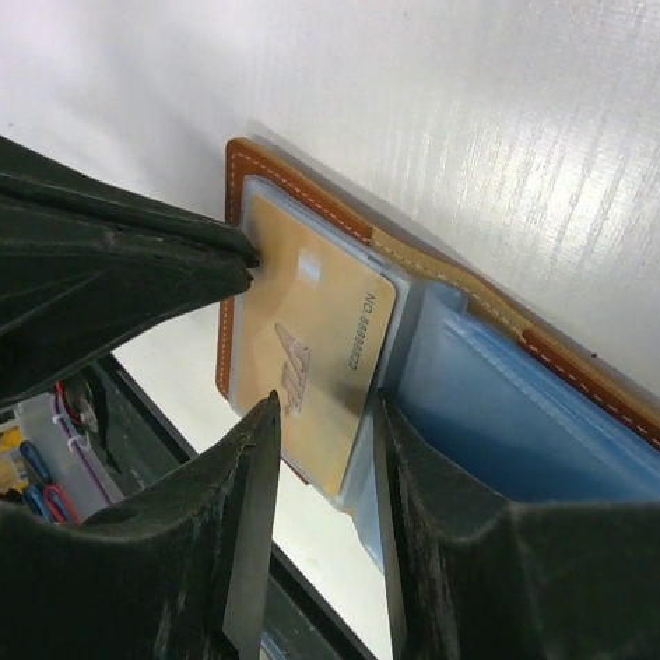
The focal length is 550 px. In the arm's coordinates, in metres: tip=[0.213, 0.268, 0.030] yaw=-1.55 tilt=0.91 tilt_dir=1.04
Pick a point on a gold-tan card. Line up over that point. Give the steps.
Gold-tan card: at (315, 311)
Spot straight below the gripper: (343, 402)
Gap right in the picture ≈ -0.010 m
Gap up in the picture ≈ 0.024 m
Picture right, in the arm's axes = (cos(yaw), sin(yaw)) = (cos(-1.55), sin(-1.55)) = (0.021, -1.000)
Picture up, in the arm's axes = (-sin(yaw), cos(yaw)) = (1.000, 0.021)
Move = gap right * picture right + gap up * picture up = -0.010 * (0.021, -1.000) + 0.024 * (1.000, 0.021) = (0.024, 0.011) m
New position = tip + move = (0.213, 0.268) + (0.024, 0.011) = (0.237, 0.279) m
Distance to move = sqrt(0.024^2 + 0.011^2) = 0.026 m
Lined up already (within 0.02 m)? 0.026 >= 0.02, so no
